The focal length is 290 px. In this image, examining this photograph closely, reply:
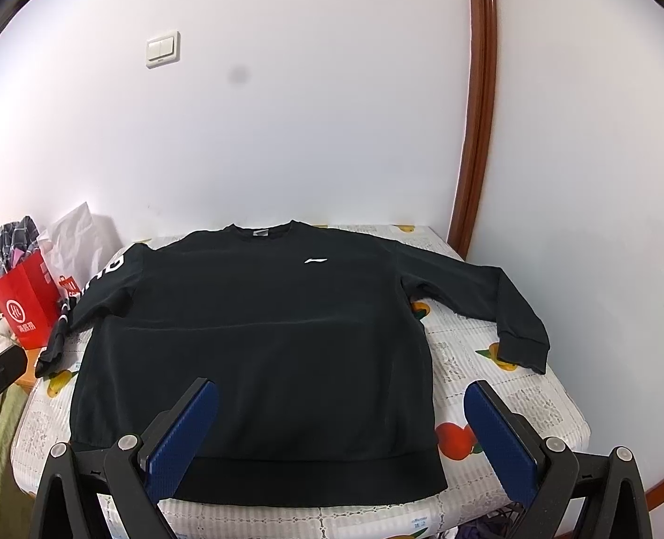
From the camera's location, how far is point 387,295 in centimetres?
46.8

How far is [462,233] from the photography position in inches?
31.13

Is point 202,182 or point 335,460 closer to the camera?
point 335,460

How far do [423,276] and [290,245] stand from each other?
294 millimetres

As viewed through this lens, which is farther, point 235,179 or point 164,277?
point 235,179

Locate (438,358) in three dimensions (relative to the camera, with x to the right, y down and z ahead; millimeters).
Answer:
(157, 129, 391)

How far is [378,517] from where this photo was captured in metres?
0.20

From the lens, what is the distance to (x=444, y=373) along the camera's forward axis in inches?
14.48

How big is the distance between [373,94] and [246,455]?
73.9 centimetres

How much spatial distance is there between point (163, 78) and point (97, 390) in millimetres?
688

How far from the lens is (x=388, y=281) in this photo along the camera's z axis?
507 millimetres

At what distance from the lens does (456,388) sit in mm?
344

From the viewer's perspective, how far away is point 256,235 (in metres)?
0.69

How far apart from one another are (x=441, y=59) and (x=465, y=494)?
84.8 centimetres

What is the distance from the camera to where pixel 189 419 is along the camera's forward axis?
0.08 meters

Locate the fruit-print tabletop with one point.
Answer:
(500,391)

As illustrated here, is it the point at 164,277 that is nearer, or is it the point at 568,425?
the point at 568,425

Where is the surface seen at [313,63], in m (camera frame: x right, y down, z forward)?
(-0.046, -0.482, 0.549)
